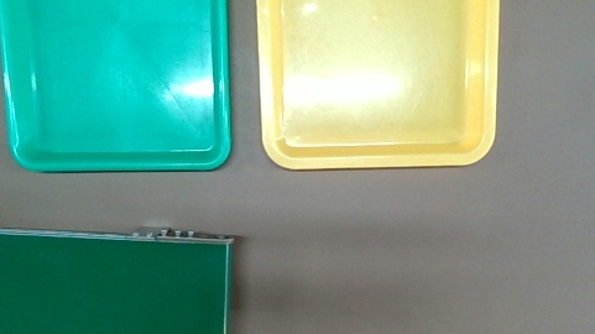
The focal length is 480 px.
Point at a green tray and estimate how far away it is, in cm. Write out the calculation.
Location: (113, 4)
Edges: (0, 45), (226, 41)
Size in the image = sqrt((226 - 0)^2 + (45 - 41)^2) = 226 px
True size ≈ 25.1 cm
Depth = focal length * true size / size in the image = 480 * 25.1 / 226 = 53.3 cm
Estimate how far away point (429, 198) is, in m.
0.58
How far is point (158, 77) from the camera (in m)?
0.55
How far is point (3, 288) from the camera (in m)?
0.52
